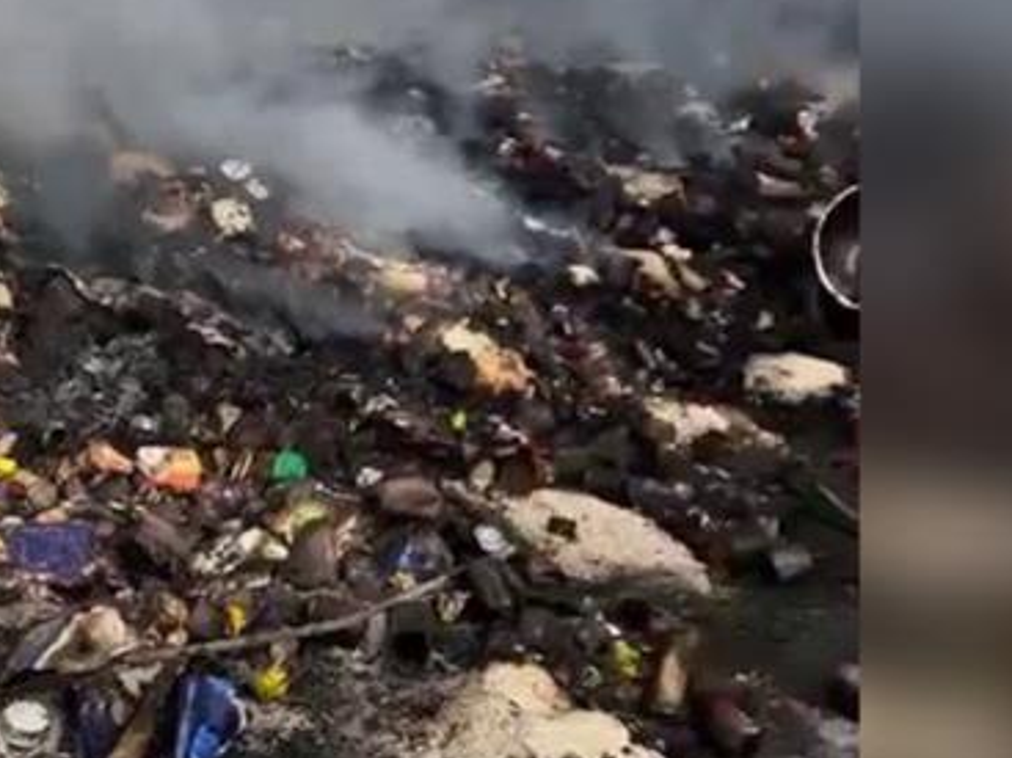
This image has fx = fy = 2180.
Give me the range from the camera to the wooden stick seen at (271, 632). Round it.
Approximately 124 in.
